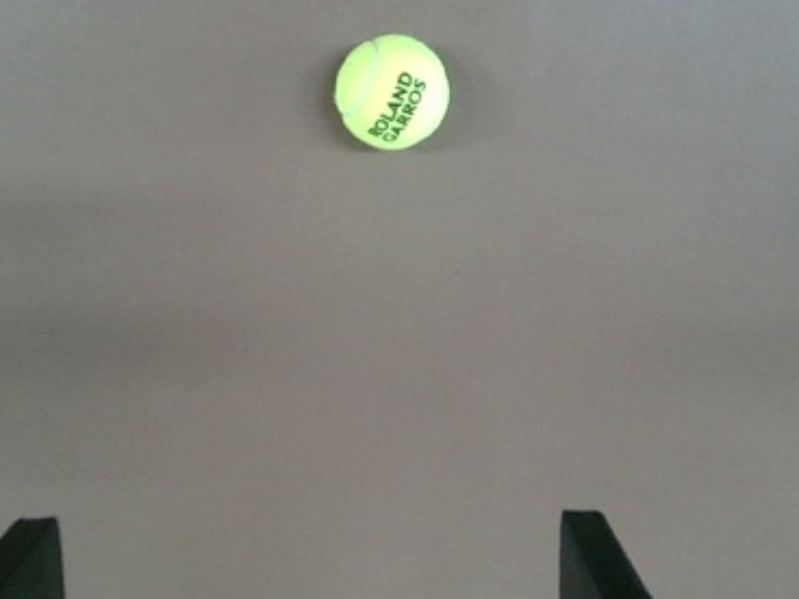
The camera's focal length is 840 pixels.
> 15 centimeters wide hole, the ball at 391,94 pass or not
yes
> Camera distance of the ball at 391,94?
Estimated at 483 millimeters.
